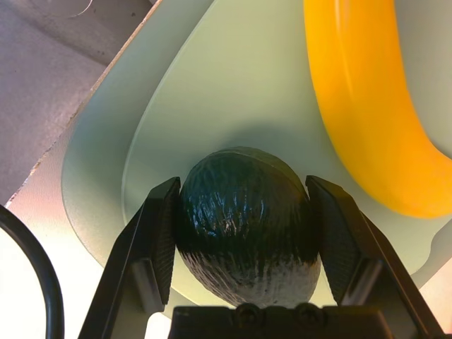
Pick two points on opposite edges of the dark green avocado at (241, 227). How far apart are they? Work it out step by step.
Real size ≈ 5.4 cm
Edges: (176, 227), (317, 227)
Apparent size = 317 - 176 = 141 px
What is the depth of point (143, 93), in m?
0.130
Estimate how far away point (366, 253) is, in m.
0.078
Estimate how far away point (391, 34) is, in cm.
11.3
